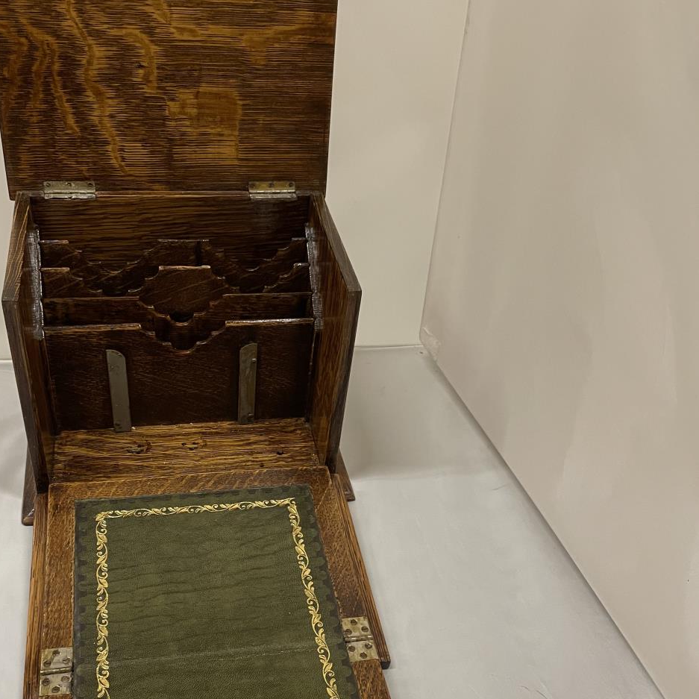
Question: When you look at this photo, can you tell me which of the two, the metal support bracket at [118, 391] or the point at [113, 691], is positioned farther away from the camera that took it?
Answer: The metal support bracket at [118, 391].

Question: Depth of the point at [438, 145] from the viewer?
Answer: Around 1.166 meters.

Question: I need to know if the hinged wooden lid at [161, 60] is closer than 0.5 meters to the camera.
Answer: Nope.

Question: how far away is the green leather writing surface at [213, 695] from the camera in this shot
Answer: Around 0.890 meters.

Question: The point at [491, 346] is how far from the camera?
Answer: Around 1.135 meters.

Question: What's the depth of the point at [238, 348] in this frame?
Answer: Around 1.062 meters.

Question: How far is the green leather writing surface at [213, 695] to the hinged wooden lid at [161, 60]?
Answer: Around 0.525 meters.

